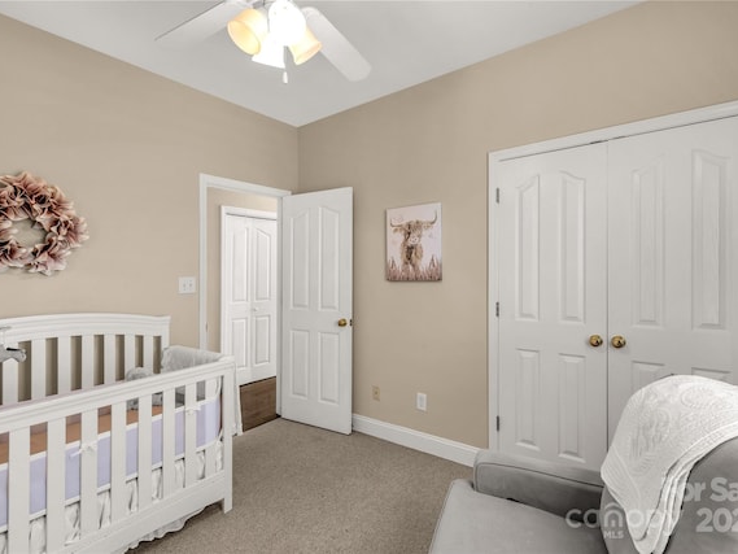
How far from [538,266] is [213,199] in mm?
3074

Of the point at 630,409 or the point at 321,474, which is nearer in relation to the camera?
the point at 630,409

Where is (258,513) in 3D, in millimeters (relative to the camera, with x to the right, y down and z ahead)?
(-566, 1218, 2035)

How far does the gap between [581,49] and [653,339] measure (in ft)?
5.13

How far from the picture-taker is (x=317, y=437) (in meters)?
2.98

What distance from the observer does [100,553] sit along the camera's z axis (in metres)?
1.60

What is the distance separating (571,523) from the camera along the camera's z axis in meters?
1.20

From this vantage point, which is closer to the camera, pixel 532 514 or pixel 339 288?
pixel 532 514

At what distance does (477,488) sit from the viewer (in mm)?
1396

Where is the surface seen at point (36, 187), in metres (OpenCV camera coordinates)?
(-1.71, -0.46, 2.07)

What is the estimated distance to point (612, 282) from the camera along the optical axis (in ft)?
6.54

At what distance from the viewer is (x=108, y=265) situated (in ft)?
7.88

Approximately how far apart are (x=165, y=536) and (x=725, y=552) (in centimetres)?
212

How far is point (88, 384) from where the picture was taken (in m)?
2.24

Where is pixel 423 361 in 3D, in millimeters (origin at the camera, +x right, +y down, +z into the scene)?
(386, 592, 2734)

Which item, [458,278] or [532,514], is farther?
[458,278]

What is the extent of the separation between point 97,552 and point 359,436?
172cm

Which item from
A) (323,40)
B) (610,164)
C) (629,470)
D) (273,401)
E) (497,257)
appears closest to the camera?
(629,470)

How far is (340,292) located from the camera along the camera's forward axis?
3.06m

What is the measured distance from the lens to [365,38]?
218 centimetres

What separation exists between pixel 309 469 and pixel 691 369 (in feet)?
7.10

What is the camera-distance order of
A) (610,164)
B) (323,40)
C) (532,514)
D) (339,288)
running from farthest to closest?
(339,288)
(610,164)
(323,40)
(532,514)

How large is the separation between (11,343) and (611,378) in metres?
3.04
